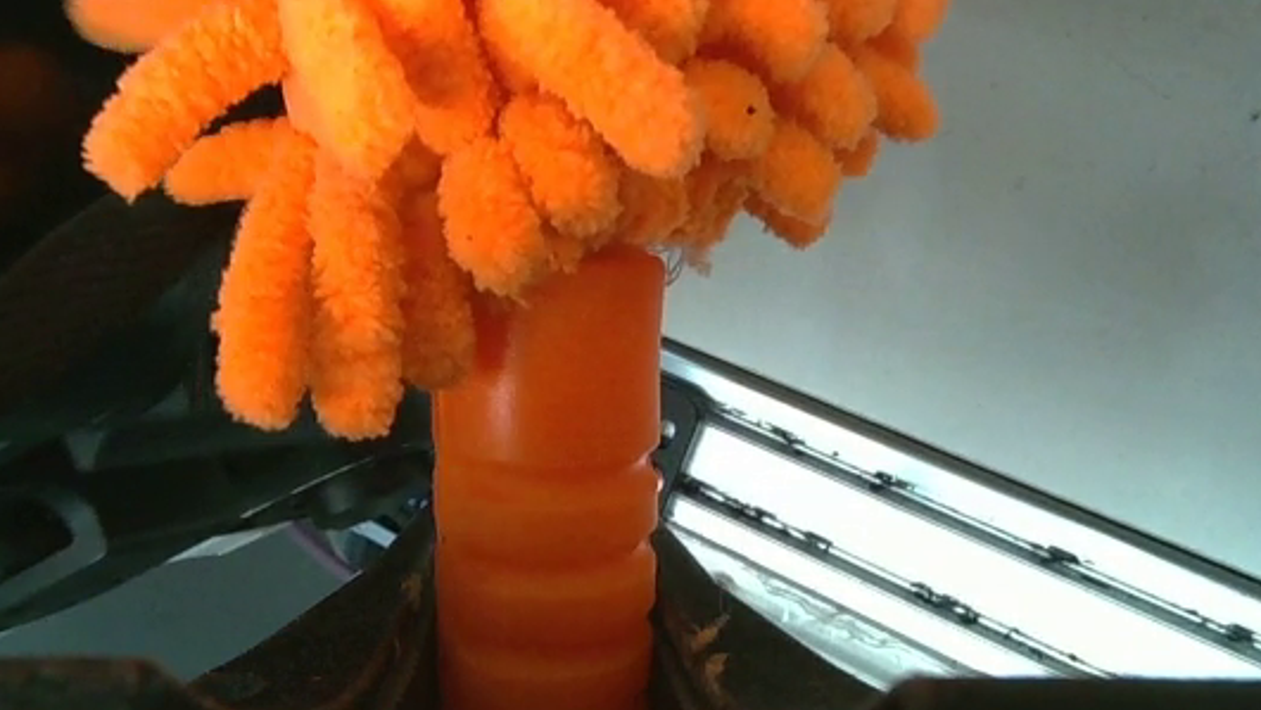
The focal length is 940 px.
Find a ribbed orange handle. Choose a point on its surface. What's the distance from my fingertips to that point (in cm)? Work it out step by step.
Where the fingertips would meet: pixel (550, 523), depth ~ 14.9 cm
Ribbed orange handle: pixel (549, 428), depth ~ 9.3 cm
Ahead = object depth - fingertip depth = 9.3 - 14.9 = -5.6 cm
Right of the fingertips ~ 0.1 cm
Down from the fingertips ~ -1.6 cm
Distance = sqrt(ahead**2 + right**2 + down**2) = sqrt((-5.6)**2 + 0.1**2 + (-1.6)**2) = 5.8 cm
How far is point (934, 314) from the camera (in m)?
0.31
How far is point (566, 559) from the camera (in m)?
0.10
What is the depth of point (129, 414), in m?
0.13
